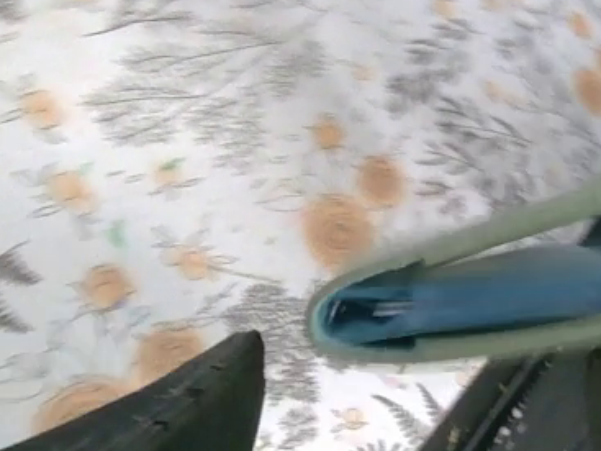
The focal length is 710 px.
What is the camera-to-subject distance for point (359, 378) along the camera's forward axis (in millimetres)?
342

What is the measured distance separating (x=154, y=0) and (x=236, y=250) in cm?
12.3

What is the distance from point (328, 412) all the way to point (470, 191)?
0.16 meters

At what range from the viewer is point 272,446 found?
1.025ft

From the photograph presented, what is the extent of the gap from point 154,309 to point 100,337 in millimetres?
24

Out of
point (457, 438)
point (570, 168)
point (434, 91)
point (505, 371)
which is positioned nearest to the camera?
point (457, 438)

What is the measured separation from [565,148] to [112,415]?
1.400 ft

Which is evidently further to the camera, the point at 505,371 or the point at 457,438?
the point at 505,371

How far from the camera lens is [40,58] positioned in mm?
318

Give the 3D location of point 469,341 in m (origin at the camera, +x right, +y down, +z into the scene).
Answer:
(0.042, 0.029, 0.171)

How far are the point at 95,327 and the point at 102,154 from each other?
0.240ft

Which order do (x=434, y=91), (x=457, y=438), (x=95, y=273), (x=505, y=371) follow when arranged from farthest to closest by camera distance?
(x=434, y=91)
(x=505, y=371)
(x=457, y=438)
(x=95, y=273)

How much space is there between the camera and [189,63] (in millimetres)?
350

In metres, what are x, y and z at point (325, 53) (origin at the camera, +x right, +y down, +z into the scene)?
(0.015, -0.092, 0.389)

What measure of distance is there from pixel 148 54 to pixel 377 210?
133mm

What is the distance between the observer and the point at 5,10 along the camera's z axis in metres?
0.32

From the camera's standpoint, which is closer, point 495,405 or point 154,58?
point 154,58

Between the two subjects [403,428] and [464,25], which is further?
[464,25]

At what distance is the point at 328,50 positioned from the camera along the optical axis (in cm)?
39.1

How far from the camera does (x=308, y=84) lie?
0.38m

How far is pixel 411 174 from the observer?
0.39 metres

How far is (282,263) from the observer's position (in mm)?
341

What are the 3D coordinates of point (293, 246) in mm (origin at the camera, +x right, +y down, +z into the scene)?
(-2, 11, 346)
